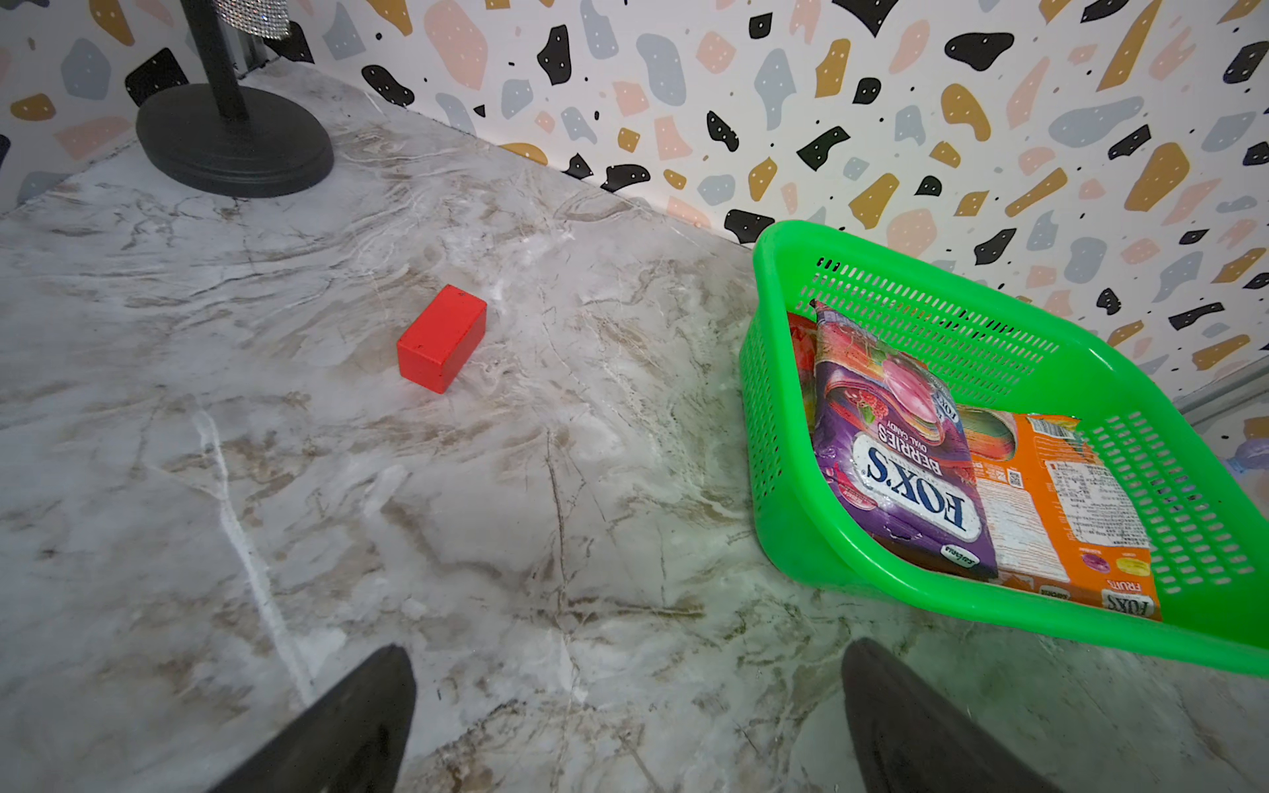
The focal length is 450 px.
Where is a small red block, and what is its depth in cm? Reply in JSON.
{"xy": [441, 338], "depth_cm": 25.9}
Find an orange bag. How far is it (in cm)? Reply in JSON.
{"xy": [1071, 509], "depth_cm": 30.4}
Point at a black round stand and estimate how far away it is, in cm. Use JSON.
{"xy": [234, 138], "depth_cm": 30.7}
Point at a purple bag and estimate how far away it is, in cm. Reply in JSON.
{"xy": [891, 439], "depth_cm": 26.0}
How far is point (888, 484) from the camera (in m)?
0.24
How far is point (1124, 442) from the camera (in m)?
0.35
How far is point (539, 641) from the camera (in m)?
0.22
